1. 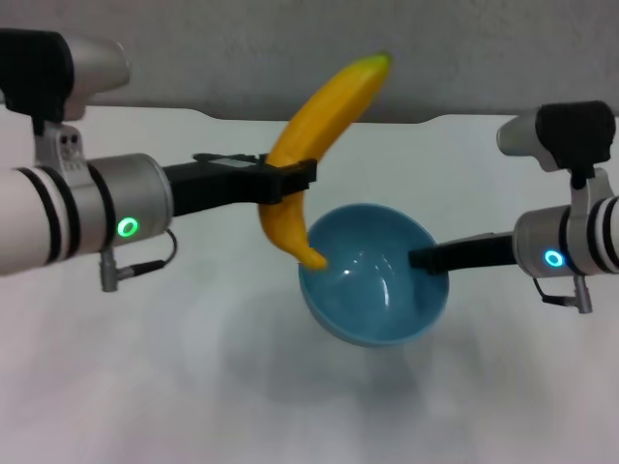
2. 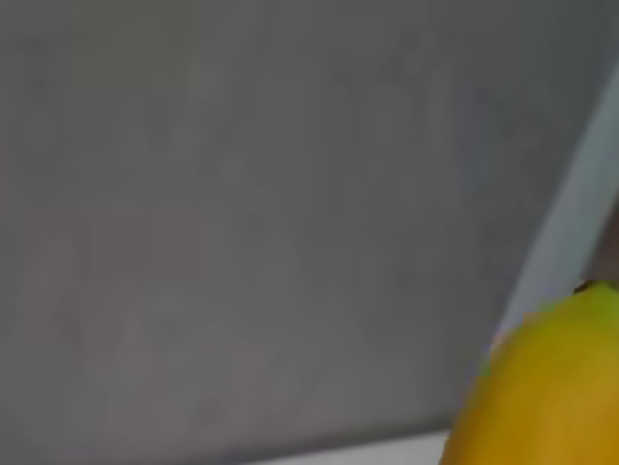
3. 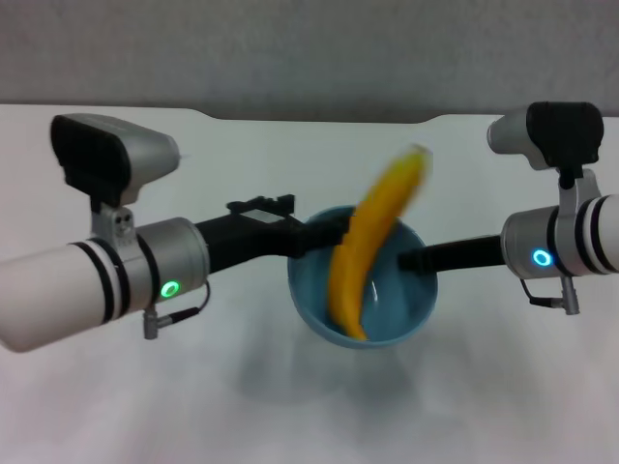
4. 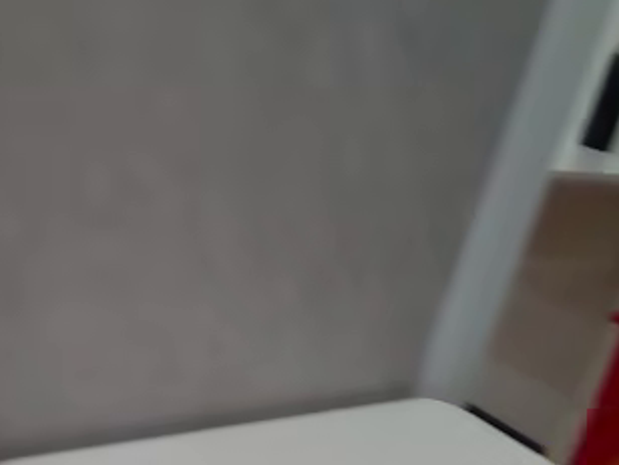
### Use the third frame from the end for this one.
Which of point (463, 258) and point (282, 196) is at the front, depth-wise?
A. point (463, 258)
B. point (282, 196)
B

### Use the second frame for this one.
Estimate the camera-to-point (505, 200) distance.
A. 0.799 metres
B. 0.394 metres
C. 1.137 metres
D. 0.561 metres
A

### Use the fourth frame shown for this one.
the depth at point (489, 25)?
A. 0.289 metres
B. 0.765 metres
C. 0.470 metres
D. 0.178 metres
B

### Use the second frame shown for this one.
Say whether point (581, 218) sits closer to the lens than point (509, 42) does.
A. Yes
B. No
B

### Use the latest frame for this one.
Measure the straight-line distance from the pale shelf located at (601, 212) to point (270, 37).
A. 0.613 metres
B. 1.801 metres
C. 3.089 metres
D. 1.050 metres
B

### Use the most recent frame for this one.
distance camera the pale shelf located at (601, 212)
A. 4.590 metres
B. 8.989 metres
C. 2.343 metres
C

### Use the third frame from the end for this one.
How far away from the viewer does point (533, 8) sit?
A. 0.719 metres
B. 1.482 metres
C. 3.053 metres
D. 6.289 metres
A

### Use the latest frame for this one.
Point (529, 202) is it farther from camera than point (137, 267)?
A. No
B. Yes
B

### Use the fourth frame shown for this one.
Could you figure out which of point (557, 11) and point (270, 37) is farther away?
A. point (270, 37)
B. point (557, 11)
B

